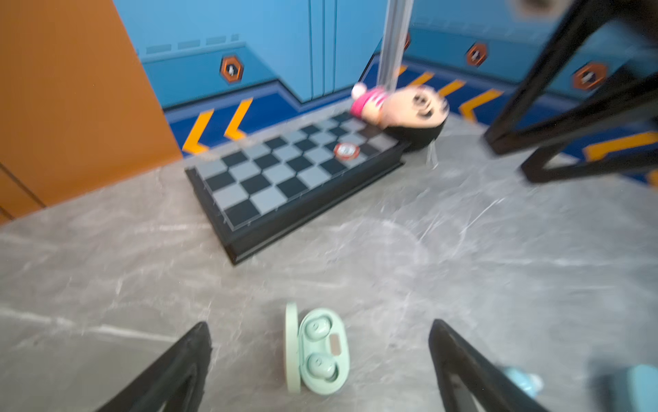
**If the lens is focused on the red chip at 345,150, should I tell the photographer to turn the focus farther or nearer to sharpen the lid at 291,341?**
nearer

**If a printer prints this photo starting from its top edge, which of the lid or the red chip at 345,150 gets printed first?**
the red chip

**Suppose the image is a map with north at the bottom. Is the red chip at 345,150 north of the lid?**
no

